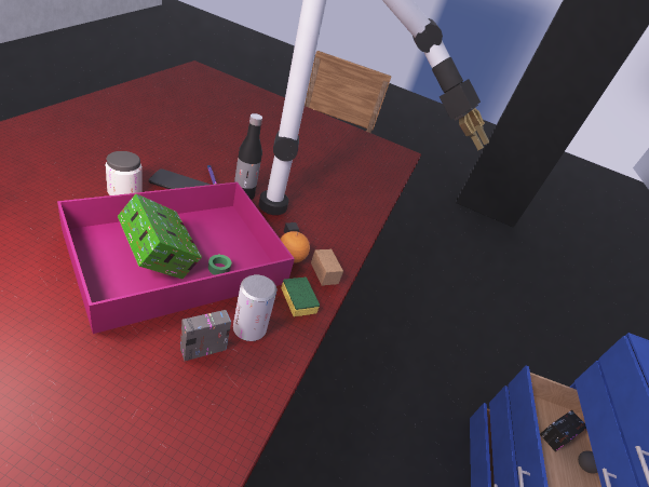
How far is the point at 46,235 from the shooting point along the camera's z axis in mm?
910

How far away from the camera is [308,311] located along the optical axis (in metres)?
0.916

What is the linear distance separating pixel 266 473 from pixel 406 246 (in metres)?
1.582

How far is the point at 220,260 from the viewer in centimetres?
96.9

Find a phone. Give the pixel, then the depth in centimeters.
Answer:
[173,180], 115.8 centimeters

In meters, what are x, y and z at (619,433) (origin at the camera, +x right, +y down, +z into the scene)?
(0.851, 0.549, 1.256)

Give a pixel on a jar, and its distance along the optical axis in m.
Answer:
(123, 173), 1.010 m

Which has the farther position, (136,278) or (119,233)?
(119,233)

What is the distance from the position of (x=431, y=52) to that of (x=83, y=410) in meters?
0.997

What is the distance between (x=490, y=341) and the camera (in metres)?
2.197

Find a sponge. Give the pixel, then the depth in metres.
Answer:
(300, 296), 0.922 metres

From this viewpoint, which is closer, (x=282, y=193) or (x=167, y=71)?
(x=282, y=193)

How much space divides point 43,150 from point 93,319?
0.633 meters

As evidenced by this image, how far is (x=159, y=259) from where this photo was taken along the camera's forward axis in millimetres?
839

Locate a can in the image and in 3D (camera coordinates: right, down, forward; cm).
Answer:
(254,307), at (-12.5, 11.3, 77.1)

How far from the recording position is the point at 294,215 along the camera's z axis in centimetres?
119.1

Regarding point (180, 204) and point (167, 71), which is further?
point (167, 71)

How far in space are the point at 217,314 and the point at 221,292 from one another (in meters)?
0.125

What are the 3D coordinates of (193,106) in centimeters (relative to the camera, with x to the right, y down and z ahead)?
(-46.2, -48.5, 154.2)

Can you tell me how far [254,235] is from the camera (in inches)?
42.29

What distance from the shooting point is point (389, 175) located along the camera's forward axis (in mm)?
1515
